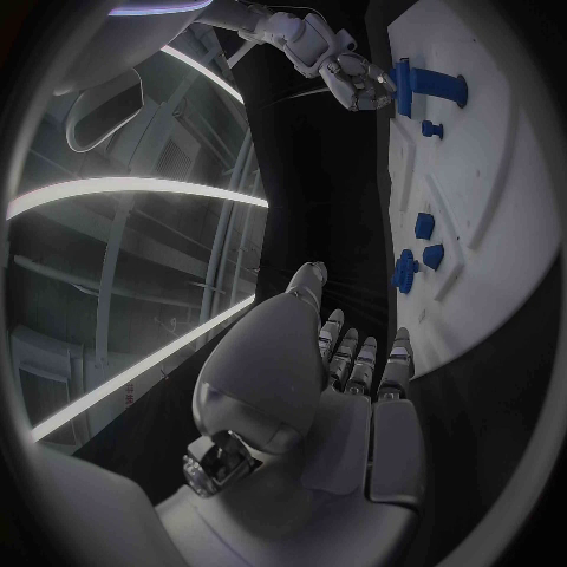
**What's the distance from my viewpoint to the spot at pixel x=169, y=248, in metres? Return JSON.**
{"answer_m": 1.972}

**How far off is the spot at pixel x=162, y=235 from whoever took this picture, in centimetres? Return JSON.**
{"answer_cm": 183.9}

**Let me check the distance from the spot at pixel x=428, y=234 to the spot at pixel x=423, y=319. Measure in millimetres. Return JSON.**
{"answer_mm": 73}

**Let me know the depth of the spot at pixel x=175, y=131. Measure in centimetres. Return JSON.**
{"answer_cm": 173.7}

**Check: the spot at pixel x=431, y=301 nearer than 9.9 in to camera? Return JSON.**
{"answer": true}

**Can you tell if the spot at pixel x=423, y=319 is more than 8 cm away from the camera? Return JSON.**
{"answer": true}

